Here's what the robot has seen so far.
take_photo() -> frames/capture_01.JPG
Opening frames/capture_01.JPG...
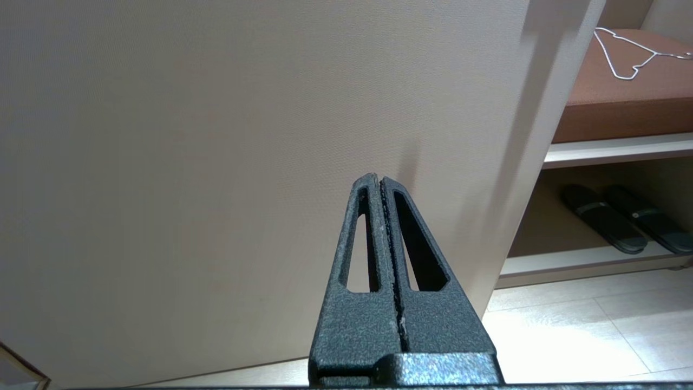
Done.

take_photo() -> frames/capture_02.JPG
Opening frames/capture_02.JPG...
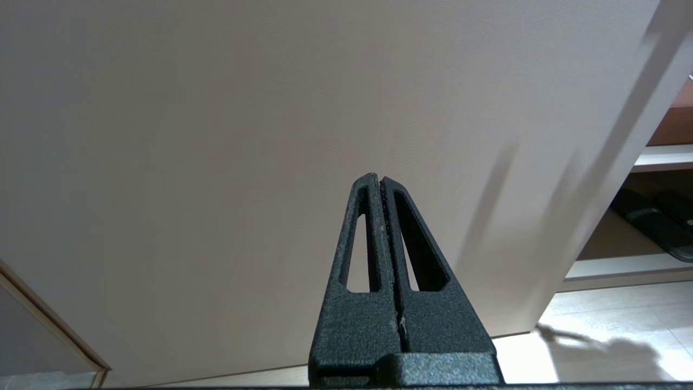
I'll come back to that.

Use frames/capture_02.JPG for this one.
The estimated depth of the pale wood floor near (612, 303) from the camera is 92.0 centimeters.
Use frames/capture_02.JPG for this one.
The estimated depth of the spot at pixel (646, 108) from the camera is 47.7 centimeters.
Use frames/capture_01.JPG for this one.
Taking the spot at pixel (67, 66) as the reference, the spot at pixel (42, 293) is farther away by 20.2 centimeters.
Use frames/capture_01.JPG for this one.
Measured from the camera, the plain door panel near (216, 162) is 46.8 centimeters away.
